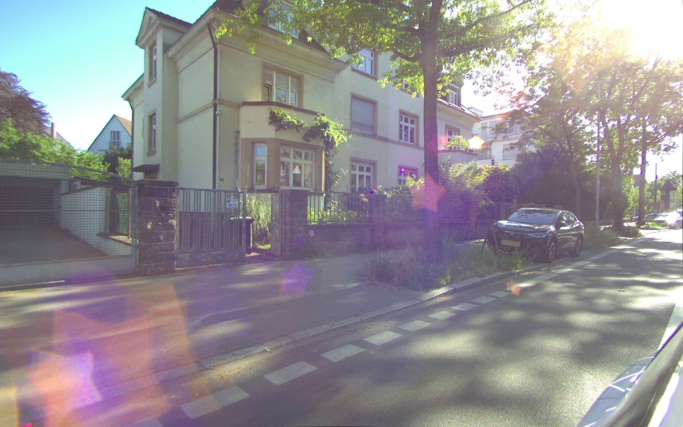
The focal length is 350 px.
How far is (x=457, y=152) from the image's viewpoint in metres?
23.0

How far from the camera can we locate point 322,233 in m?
9.99

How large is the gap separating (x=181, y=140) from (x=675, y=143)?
39.7m

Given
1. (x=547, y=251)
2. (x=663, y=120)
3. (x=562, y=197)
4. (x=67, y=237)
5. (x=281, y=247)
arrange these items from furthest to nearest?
(x=663, y=120), (x=562, y=197), (x=67, y=237), (x=547, y=251), (x=281, y=247)

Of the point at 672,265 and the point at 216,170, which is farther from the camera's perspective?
the point at 216,170

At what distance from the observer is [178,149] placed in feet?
52.9

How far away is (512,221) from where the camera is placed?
11327mm

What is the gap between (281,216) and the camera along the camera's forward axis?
368 inches

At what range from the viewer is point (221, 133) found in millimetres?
13166

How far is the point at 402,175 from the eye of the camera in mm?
21081

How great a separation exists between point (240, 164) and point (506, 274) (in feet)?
31.7

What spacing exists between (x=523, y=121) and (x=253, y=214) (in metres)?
13.9

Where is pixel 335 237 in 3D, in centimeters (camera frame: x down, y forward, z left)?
(78, 1032, 2)

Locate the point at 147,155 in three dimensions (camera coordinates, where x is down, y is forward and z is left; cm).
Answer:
(-256, 1736, 933)

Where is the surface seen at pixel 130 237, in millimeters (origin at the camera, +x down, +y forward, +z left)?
(644, 8366, 4905)

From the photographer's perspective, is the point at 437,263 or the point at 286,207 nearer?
the point at 437,263

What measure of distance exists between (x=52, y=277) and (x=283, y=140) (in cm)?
884

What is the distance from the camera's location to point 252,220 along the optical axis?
38.8 feet

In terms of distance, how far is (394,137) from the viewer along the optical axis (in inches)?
795

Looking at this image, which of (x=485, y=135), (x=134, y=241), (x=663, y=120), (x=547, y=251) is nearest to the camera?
(x=134, y=241)

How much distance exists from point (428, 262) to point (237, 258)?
175 inches

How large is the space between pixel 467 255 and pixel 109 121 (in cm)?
5960

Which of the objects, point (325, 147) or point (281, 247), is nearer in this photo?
point (281, 247)
